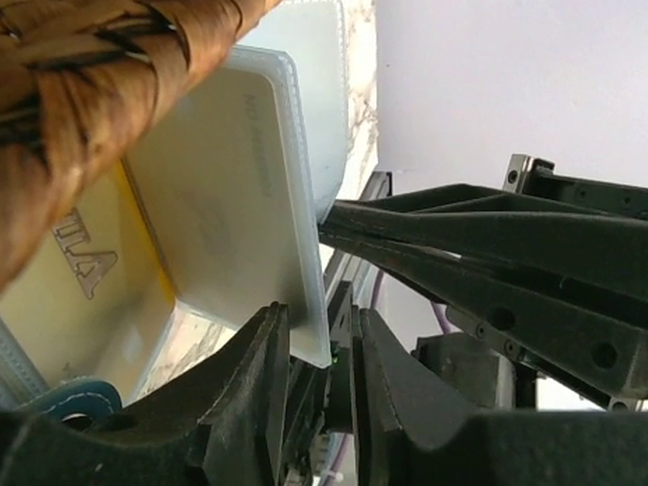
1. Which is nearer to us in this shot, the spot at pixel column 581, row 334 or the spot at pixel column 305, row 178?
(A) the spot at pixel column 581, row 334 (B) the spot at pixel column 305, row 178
(B) the spot at pixel column 305, row 178
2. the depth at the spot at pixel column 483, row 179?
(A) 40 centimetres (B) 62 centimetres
(B) 62 centimetres
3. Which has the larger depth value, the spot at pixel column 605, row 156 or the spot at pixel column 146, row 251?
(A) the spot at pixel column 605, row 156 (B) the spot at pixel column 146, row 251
(A) the spot at pixel column 605, row 156
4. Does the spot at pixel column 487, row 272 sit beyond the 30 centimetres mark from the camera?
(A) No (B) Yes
(A) No
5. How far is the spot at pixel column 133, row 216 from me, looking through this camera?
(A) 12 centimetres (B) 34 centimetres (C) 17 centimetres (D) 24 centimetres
(C) 17 centimetres
